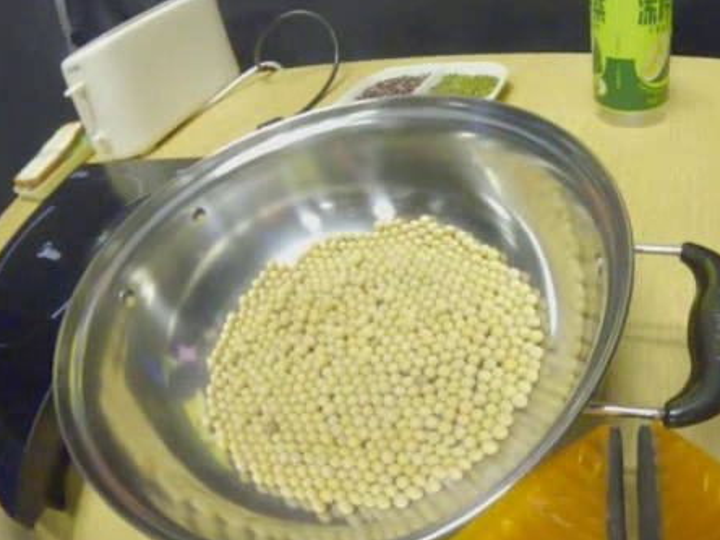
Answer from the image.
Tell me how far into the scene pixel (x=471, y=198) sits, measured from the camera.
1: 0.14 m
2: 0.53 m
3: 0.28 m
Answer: 3
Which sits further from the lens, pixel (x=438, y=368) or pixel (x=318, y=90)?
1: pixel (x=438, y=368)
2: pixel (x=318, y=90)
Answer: 2
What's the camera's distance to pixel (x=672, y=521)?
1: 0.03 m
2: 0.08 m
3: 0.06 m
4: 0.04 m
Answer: 2
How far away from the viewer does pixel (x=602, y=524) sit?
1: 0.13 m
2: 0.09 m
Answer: 2
